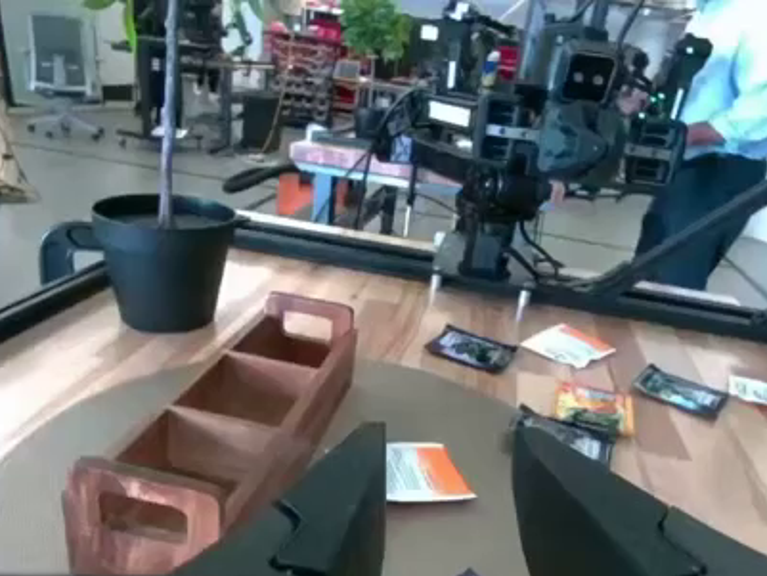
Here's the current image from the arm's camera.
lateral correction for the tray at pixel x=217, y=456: left
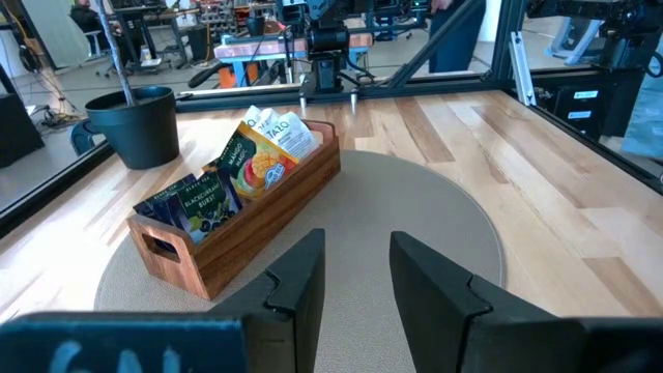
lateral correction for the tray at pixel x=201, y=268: left
